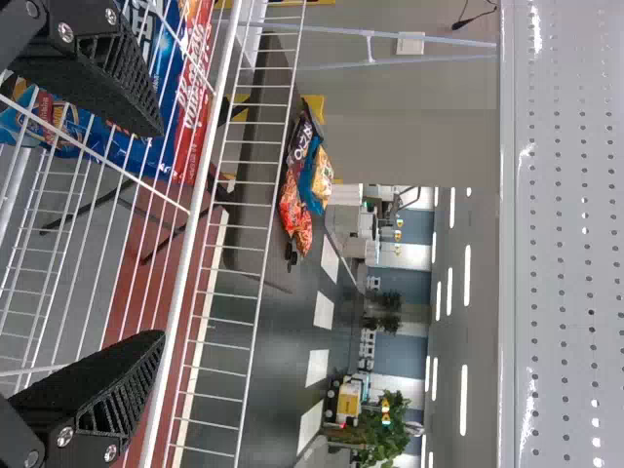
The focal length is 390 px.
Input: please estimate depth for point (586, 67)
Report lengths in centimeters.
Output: 40.1 centimeters
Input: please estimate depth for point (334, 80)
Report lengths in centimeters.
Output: 171.8 centimeters
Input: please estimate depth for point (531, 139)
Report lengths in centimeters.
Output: 38.8 centimeters
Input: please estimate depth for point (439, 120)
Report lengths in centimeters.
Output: 163.6 centimeters
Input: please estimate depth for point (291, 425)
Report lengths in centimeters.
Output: 467.6 centimeters
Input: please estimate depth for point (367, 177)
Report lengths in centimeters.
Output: 221.3 centimeters
